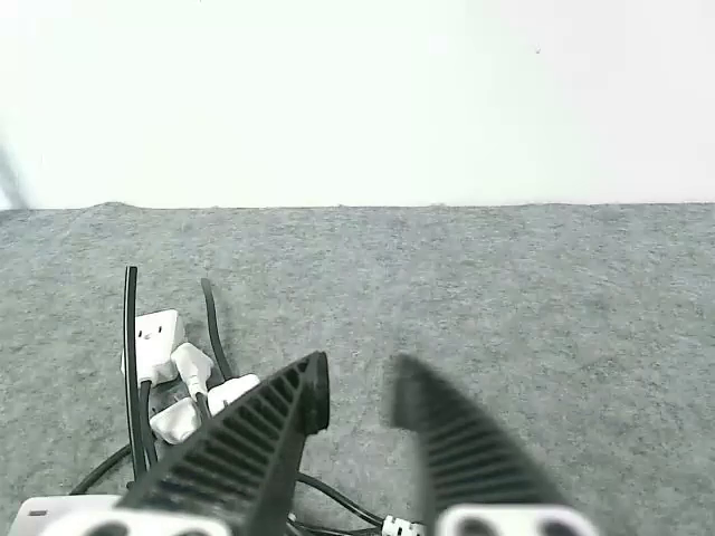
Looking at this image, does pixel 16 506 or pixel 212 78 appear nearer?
pixel 16 506

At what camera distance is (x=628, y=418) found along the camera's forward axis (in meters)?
0.25

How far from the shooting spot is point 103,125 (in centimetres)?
44.9

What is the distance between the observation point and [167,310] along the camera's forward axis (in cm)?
32.3

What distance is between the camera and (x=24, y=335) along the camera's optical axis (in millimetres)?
326

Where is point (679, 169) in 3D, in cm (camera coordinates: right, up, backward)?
(26.5, 8.5, -42.9)

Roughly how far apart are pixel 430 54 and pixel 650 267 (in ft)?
0.76

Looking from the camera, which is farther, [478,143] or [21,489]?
[478,143]

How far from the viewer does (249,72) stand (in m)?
0.42

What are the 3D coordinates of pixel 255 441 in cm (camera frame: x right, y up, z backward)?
(-2.0, -3.2, -9.2)

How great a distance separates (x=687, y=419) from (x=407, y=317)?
6.17 inches

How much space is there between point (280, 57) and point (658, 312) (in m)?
0.34

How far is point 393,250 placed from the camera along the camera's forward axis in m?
0.38

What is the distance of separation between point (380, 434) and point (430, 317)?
0.09m

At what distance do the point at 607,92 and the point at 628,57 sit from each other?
0.03 metres

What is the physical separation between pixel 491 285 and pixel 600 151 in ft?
0.60

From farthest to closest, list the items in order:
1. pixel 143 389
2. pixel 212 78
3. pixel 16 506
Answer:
pixel 212 78 → pixel 143 389 → pixel 16 506

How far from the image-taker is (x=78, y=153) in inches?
18.25

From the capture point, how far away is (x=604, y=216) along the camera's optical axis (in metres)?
0.40

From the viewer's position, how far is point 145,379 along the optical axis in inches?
11.26

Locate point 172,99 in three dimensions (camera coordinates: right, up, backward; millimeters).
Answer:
(-167, 146, -435)

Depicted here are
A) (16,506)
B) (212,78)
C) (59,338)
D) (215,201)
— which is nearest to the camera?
(16,506)

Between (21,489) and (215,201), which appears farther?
(215,201)
